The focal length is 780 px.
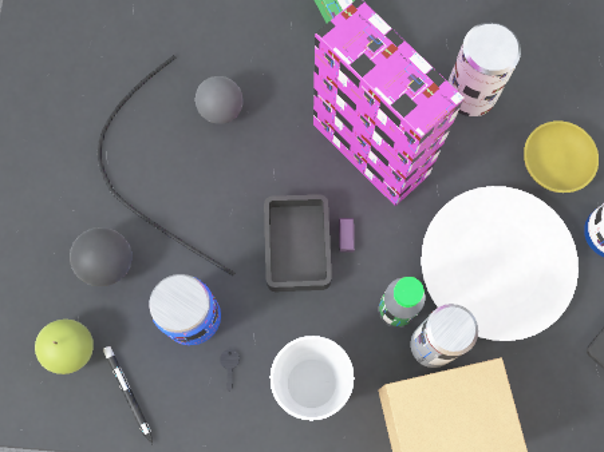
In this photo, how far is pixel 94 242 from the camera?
0.868 metres

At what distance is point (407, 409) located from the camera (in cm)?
79.3

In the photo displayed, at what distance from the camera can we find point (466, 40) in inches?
34.34

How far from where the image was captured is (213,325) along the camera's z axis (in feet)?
2.852

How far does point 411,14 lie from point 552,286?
1.302ft

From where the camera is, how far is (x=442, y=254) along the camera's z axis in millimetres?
919

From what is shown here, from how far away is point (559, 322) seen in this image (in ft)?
2.972

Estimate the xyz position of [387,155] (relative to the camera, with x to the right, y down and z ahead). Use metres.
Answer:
(0.093, -0.076, 0.841)

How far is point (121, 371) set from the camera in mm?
889

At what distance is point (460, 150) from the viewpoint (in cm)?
96.6

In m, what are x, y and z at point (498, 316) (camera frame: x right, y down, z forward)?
(0.231, 0.106, 0.900)

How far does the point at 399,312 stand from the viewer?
822mm

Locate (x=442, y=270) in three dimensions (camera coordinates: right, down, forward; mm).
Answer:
(167, 53, 913)
